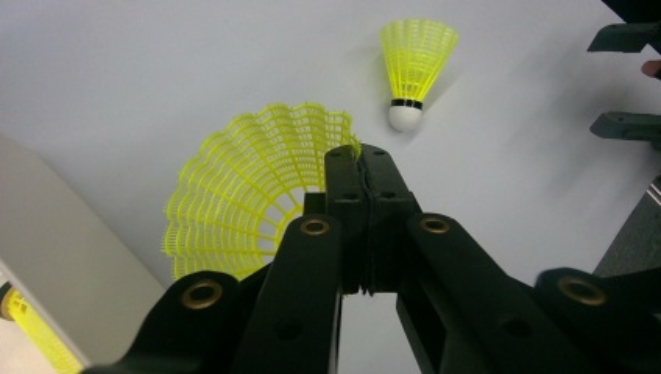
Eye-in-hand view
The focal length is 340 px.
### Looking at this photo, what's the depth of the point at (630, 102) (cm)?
about 35 cm

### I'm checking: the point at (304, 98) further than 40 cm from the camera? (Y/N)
N

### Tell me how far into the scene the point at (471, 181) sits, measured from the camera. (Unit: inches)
about 12 in

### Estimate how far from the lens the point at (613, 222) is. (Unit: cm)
about 31 cm

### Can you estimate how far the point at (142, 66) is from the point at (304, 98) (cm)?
about 13 cm

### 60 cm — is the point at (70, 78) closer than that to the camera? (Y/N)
Y

